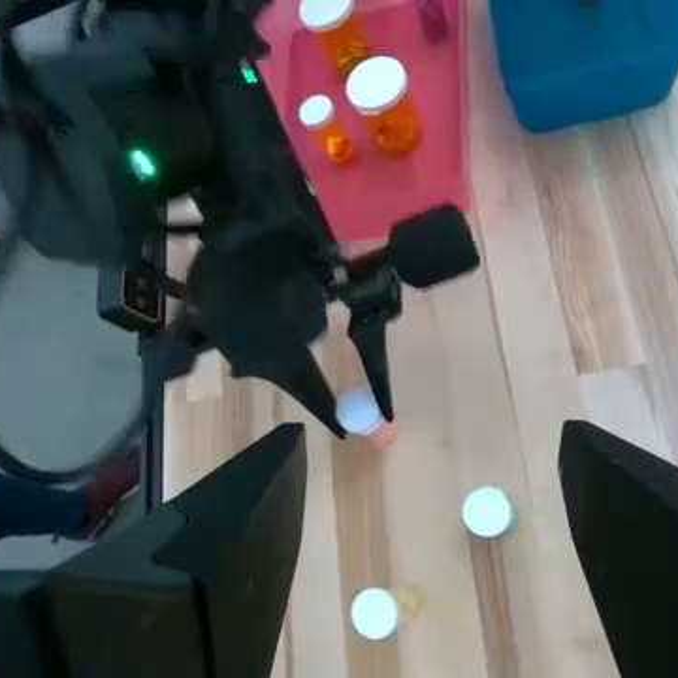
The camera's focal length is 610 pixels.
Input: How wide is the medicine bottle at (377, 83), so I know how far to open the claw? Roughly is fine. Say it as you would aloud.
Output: four centimetres
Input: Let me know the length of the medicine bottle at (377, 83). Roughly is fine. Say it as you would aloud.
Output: eight centimetres
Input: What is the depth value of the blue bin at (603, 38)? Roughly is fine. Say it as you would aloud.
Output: forty-eight centimetres
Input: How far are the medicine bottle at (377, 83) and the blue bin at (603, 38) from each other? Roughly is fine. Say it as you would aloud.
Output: nineteen centimetres
